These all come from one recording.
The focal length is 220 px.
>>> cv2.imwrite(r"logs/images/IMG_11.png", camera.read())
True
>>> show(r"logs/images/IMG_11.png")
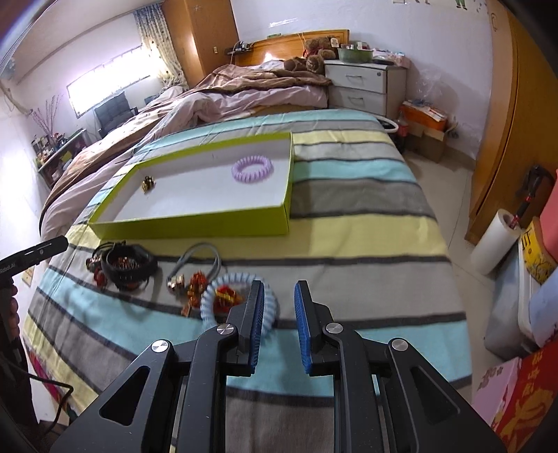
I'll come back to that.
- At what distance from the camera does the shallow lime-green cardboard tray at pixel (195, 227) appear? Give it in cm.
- About 18.6 cm.
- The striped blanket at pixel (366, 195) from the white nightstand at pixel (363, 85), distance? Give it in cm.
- About 111.7 cm.
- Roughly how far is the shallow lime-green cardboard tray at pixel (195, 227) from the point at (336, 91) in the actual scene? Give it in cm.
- About 128.5 cm.
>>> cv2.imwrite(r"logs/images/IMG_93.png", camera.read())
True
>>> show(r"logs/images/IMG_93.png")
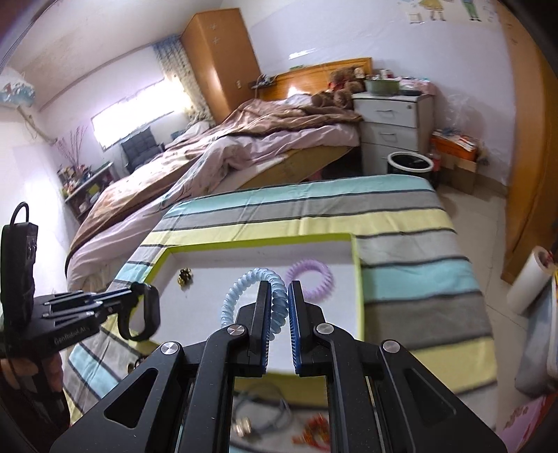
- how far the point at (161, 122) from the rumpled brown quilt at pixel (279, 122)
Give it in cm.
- About 219.4 cm.
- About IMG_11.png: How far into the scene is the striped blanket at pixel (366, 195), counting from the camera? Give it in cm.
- About 20.0 cm.
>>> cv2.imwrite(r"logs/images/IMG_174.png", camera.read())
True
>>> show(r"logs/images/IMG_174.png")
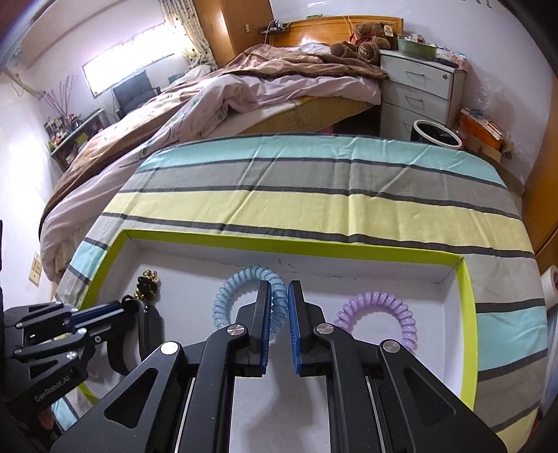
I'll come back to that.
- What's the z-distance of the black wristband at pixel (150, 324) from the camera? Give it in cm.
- About 12.2 cm.
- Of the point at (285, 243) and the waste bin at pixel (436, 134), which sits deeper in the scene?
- The waste bin at pixel (436, 134).
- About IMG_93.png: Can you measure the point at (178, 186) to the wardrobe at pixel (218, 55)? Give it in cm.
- About 203.9 cm.
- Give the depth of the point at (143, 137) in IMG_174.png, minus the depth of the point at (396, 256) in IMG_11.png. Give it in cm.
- 46.9 cm.
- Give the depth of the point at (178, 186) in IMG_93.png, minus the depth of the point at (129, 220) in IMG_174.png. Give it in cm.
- 49.9 cm.
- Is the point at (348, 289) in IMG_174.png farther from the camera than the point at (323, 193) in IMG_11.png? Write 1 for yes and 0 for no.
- 0
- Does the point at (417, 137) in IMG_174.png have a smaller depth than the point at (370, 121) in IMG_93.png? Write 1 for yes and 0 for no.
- 1
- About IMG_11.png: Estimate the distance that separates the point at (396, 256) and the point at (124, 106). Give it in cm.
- About 299.0 cm.
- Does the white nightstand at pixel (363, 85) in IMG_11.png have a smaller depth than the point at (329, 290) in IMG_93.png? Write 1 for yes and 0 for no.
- 0
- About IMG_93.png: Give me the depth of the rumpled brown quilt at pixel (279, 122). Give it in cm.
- About 104.1 cm.
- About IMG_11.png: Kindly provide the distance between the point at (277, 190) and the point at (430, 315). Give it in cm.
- About 18.8 cm.
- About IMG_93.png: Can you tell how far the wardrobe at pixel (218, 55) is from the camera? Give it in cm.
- About 168.1 cm.
